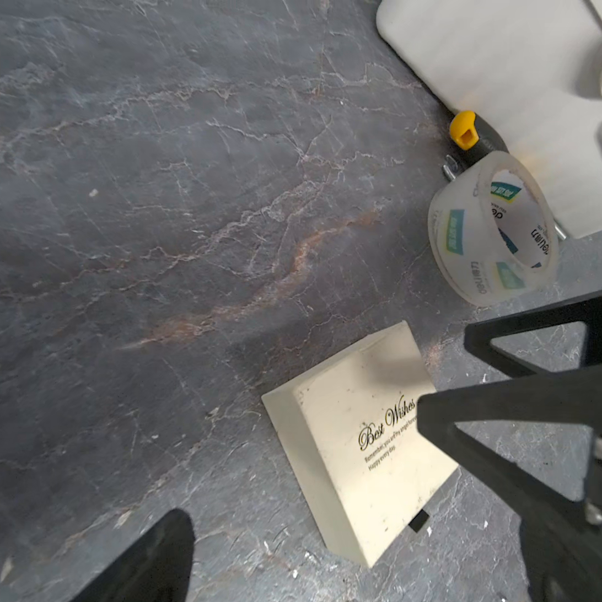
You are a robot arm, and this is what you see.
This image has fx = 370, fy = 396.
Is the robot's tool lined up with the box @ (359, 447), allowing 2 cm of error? No
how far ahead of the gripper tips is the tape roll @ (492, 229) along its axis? 19.2 cm
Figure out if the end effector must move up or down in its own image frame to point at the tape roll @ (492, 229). Up
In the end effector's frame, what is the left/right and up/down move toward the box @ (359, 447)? Right: 0.2 cm, down: 3.5 cm
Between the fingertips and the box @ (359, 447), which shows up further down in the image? The fingertips
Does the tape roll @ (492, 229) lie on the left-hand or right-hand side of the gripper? Right
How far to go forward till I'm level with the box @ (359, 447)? 6.2 cm
